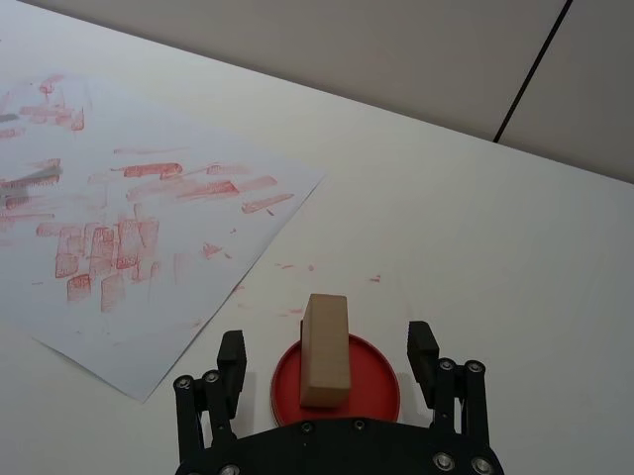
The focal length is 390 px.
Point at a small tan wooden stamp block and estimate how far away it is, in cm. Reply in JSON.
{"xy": [325, 348], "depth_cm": 17.5}
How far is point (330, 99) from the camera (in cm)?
41.2
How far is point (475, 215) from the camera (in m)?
0.319
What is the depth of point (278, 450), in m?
0.104
